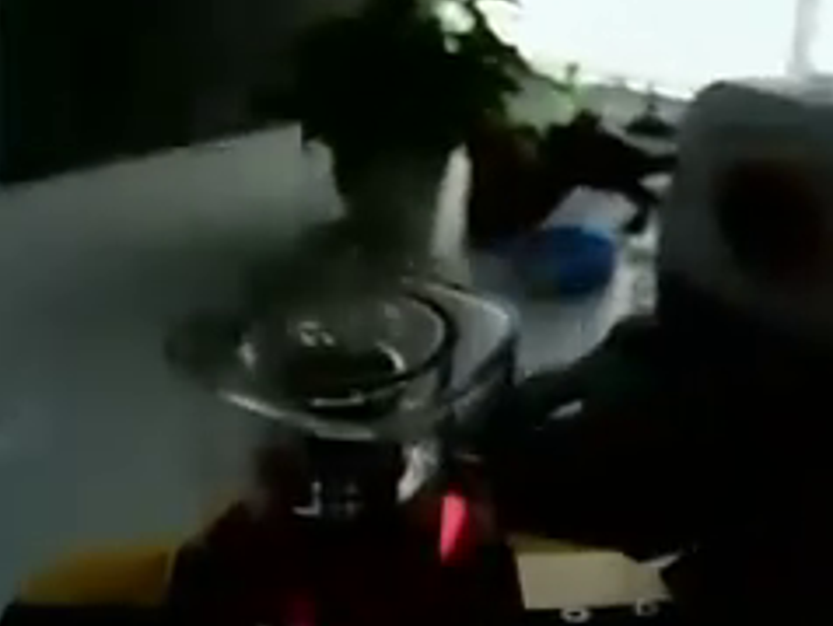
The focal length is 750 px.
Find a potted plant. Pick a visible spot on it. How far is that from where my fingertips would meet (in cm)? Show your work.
Where the fingertips would meet: pixel (305, 510), depth ≈ 12.4 cm
Potted plant: pixel (404, 78), depth ≈ 88.4 cm
Ahead = object depth - fingertip depth = 88.4 - 12.4 = 76.0 cm
Right of the fingertips ≈ 10.4 cm
Down from the fingertips ≈ -22.7 cm
Straight-line distance = √(ahead² + right² + down²) = √(76.0² + 10.4² + (-22.7)²) = 80.0 cm
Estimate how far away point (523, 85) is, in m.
0.946
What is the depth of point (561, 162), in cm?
98.3
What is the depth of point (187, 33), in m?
2.801
